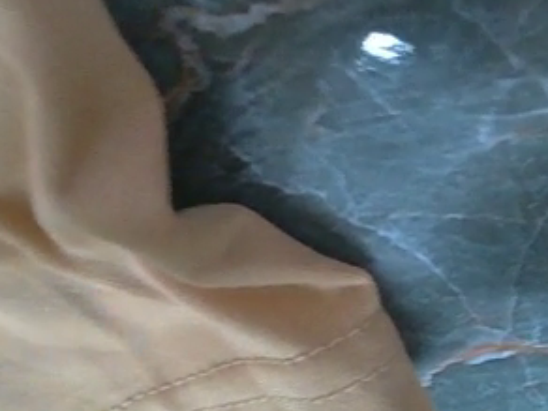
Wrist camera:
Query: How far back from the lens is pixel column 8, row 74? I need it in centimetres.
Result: 9.3 centimetres, roughly.
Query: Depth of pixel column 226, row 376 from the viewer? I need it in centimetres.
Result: Around 11.9 centimetres.
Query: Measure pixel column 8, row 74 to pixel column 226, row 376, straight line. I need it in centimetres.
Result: Around 5.7 centimetres.
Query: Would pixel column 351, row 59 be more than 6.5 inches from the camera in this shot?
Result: no
